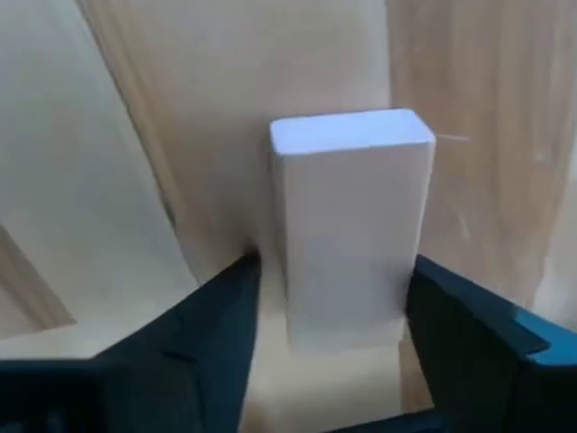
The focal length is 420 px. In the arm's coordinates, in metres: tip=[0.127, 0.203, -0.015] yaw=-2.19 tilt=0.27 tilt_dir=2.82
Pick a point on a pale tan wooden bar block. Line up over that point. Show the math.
Pale tan wooden bar block: pixel (351, 212)
Spot straight below the gripper: (334, 272)
Offset right in the picture ≈ 0.000 m
Offset up in the picture ≈ 0.028 m
Picture right, in the arm's axes = (cos(yaw), sin(yaw)) = (cos(-2.19), sin(-2.19)) = (-0.580, -0.814)
Picture up, in the arm's axes = (-sin(yaw), cos(yaw)) = (0.814, -0.580)
Move = offset right × picture right + offset up × picture up = 0.000 × (-0.580, -0.814) + 0.028 × (0.814, -0.580) = (0.023, -0.016) m
New position = tip + move = (0.127, 0.203) + (0.023, -0.016) = (0.150, 0.187) m
Length of the move = √(0.023² + (-0.016)²) = 0.028 m
Lined up already (within 0.02 m)? 0.028 ≥ 0.02, so no
